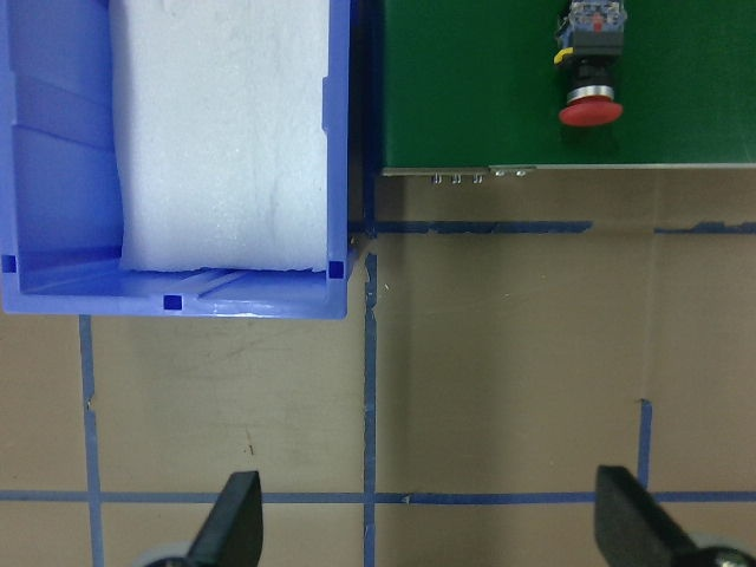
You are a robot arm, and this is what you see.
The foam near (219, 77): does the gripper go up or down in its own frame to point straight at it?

Up.

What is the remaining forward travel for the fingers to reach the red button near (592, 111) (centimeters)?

21.8 cm.

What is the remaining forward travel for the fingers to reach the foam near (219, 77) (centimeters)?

27.0 cm.

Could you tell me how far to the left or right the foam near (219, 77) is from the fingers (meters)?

Left: 0.136 m.

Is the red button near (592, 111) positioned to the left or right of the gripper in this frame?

Right.

